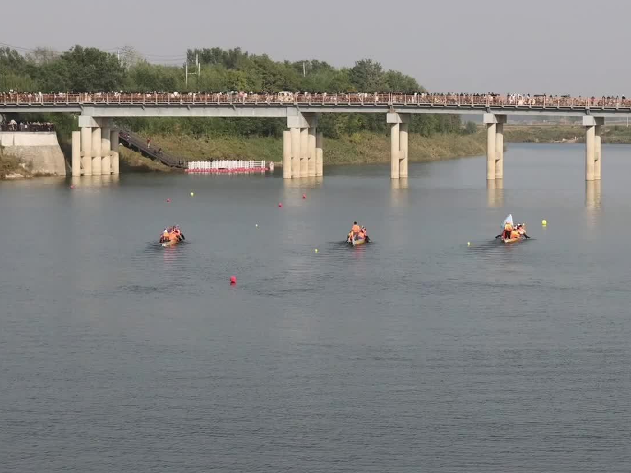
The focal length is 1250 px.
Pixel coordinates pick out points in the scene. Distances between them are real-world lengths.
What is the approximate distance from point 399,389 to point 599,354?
796cm

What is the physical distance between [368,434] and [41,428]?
28.2ft

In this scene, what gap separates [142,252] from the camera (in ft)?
227

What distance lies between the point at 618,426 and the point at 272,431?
9005mm

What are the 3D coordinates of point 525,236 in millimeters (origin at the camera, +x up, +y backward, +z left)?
(-19, -75106, -12680)

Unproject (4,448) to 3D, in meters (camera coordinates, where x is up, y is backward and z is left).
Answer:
(-5.27, -31.51, 7.70)

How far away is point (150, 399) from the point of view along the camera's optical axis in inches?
1412

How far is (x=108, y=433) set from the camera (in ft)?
107

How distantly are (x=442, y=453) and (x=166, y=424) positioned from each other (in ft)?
24.8

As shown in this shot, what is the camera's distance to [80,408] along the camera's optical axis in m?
35.1

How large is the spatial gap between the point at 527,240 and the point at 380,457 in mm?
45720

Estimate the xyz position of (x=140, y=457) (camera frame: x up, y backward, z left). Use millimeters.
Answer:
(-5359, -30653, 4247)

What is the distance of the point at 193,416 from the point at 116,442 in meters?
2.73

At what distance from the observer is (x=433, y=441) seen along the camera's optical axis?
31528 millimetres

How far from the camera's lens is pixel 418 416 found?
33668 millimetres

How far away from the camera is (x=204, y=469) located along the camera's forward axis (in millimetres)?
29683

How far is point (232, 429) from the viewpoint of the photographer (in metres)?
32.6

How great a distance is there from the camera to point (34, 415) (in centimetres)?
3445
